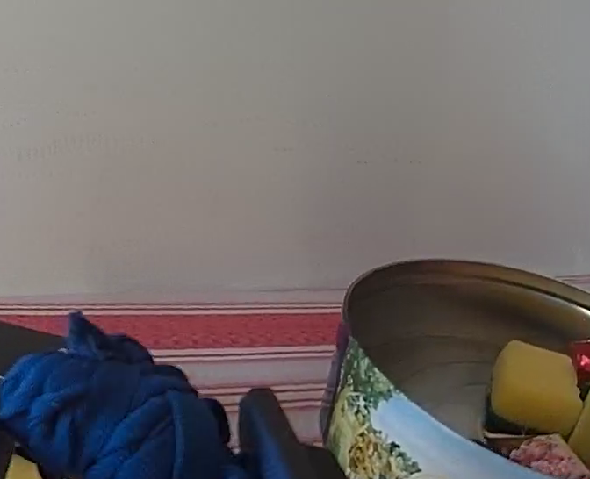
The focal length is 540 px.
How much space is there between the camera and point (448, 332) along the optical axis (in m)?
0.396

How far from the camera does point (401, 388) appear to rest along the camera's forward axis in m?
0.339

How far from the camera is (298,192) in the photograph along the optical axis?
44.7cm

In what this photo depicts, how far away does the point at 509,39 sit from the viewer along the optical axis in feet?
1.627

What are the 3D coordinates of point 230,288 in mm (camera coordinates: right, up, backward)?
(-54, -41, -452)

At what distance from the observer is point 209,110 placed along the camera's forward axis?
0.393 meters

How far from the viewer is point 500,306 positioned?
40.2cm

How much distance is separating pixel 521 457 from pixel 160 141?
0.317 m

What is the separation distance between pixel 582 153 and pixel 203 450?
649mm

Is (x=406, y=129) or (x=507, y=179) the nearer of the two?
(x=406, y=129)

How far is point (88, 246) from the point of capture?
38.9 cm

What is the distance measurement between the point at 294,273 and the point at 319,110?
14.0 centimetres

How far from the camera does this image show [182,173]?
0.401 m

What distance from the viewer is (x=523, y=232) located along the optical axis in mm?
588

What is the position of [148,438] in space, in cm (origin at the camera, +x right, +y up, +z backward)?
(-2.4, -3.5, -8.7)

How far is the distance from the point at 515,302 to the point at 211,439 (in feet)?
1.189

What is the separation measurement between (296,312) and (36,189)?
222 millimetres

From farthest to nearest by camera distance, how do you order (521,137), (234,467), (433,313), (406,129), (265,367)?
1. (521,137)
2. (406,129)
3. (433,313)
4. (265,367)
5. (234,467)

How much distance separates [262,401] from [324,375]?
0.248m

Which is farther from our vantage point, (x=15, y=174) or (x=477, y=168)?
(x=477, y=168)

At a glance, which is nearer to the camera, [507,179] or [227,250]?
[227,250]

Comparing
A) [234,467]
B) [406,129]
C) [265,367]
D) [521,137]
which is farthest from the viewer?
[521,137]

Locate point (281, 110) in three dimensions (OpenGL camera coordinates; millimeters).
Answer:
(-8, 99, -417)
